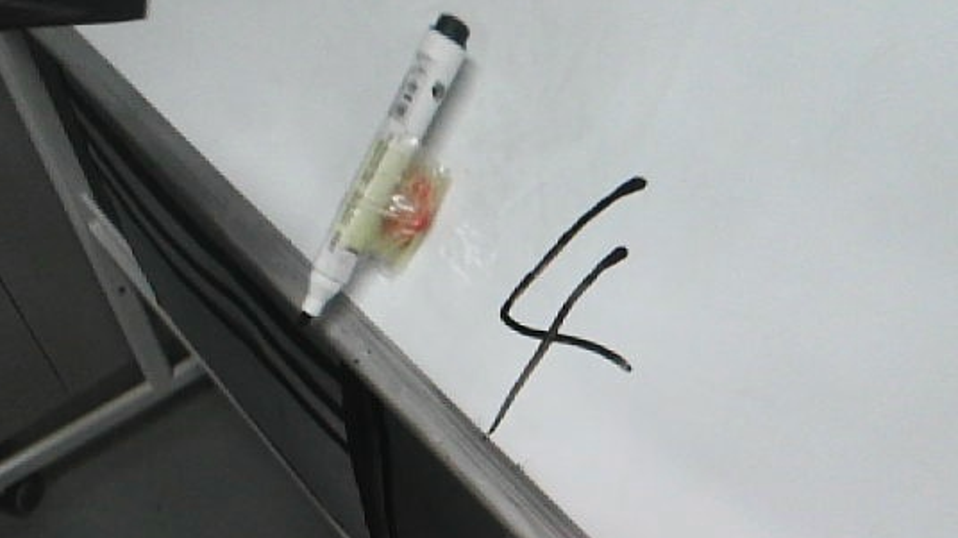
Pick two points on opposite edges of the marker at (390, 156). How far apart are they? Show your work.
True size: about 12.4 cm
Edge pixels: (312, 314), (459, 18)
Size in pixels = sqrt((459 - 312)^2 + (314 - 18)^2) = 330 px
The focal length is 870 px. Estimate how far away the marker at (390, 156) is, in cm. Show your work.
Distance = focal length * true size / size in pixels = 870 * 12.4 / 330 = 32.7 cm
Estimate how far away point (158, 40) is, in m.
0.444
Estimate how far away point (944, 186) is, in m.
0.250
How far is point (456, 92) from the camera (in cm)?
34.1
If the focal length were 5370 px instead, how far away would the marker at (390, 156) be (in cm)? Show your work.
Distance = focal length * true size / size in pixels = 5370 * 12.4 / 330 = 201.8 cm
